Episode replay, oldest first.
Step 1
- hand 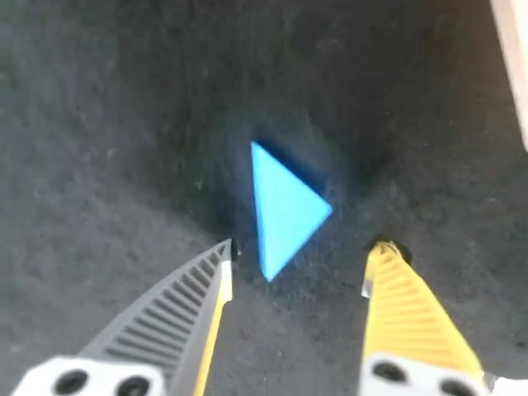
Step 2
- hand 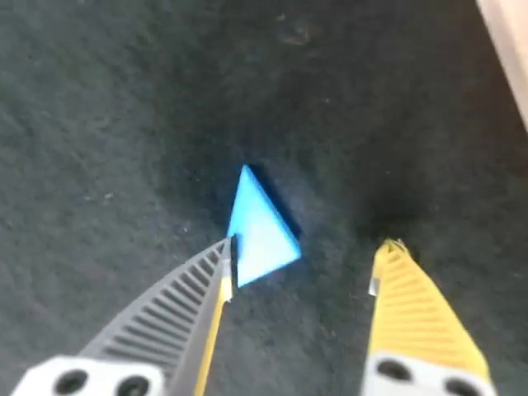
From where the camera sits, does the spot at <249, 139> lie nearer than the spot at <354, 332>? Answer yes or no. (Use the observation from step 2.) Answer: yes
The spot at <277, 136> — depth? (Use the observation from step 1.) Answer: 117 millimetres
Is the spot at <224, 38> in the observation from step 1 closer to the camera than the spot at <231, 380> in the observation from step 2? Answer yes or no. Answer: yes
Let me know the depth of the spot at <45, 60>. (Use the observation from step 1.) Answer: 98 millimetres
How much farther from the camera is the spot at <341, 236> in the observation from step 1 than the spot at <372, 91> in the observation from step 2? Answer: 32 millimetres
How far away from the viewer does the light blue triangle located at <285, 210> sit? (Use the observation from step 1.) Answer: 125 millimetres
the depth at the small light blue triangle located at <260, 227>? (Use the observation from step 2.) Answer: 120 millimetres
